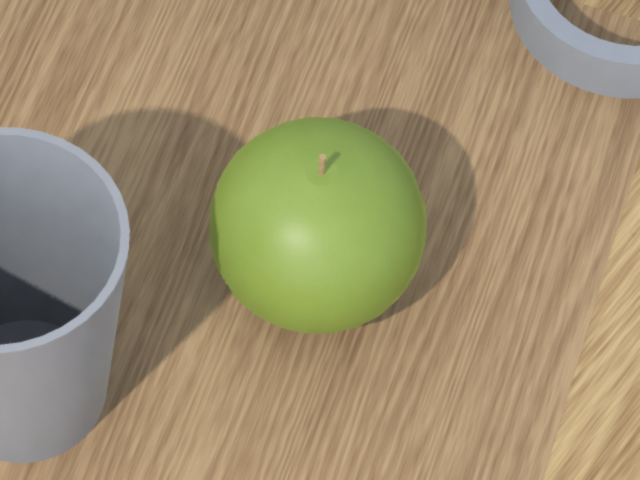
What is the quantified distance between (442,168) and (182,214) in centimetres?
10.5

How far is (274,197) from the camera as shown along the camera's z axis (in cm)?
76.1

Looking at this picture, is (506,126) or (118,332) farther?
(506,126)

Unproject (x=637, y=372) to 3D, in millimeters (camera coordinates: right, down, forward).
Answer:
(120, 50, 811)

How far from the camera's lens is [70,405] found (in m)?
0.745

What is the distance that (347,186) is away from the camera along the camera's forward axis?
0.761 m

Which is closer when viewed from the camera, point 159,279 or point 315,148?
point 315,148

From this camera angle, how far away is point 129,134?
2.808ft

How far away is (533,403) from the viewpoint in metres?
0.803

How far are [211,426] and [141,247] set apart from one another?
0.081m

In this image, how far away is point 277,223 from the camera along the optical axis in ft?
2.488

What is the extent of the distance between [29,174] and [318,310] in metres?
0.115

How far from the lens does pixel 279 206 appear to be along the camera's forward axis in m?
0.759

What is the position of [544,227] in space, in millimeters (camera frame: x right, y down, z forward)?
(88, -5, 842)

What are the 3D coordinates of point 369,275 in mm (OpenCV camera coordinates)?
(18, 13, 764)

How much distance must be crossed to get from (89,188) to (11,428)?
9.0 cm

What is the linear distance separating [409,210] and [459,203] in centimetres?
7.6

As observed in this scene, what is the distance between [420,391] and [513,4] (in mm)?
180

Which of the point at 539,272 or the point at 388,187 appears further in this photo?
the point at 539,272

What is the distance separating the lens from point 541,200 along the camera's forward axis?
0.848 metres

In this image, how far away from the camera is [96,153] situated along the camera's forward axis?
0.851 m
